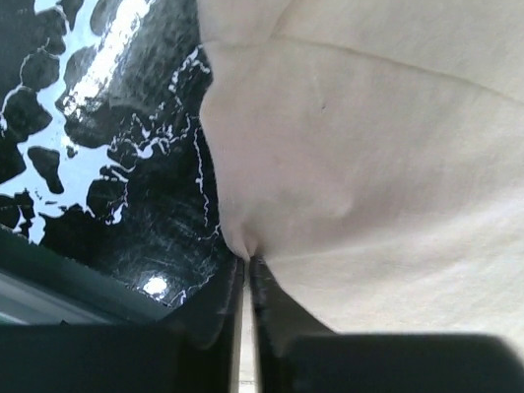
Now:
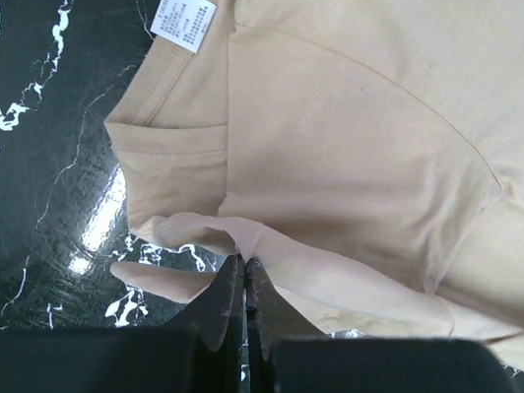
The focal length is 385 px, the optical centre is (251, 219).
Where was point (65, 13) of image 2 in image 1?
out of view
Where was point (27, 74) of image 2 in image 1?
out of view
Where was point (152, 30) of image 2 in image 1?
out of view
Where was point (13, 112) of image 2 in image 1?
out of view
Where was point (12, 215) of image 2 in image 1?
out of view
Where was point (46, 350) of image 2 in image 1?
on the gripper
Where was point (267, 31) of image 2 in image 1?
out of view
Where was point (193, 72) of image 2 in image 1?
out of view
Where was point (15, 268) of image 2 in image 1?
out of view
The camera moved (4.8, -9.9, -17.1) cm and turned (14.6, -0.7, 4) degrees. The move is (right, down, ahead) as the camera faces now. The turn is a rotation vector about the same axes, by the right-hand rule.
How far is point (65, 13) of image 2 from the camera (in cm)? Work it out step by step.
In image 1: out of view, so can't triangulate
Estimated depth ≈ 23.7 cm
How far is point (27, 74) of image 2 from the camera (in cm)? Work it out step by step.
In image 1: out of view, so can't triangulate
Estimated depth ≈ 24.5 cm
